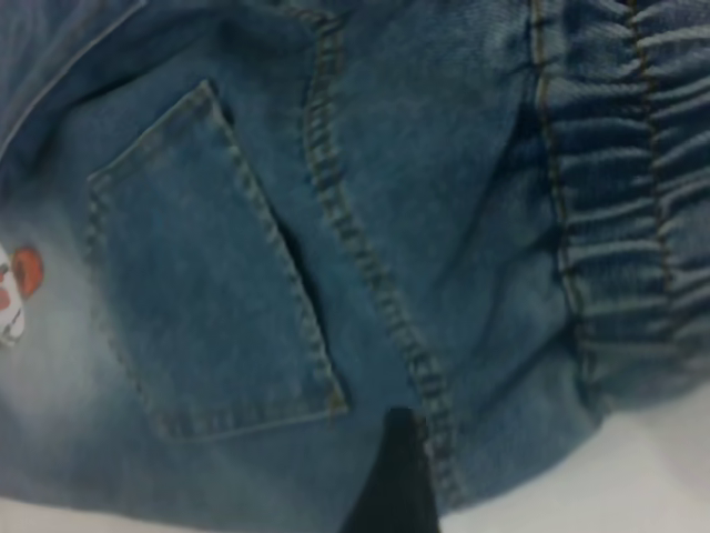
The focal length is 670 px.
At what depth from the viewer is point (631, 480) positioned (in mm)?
198

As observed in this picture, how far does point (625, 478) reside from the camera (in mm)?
198

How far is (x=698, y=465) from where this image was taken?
0.185 m

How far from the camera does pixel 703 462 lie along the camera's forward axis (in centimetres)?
18.4

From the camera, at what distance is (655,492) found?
0.194 metres
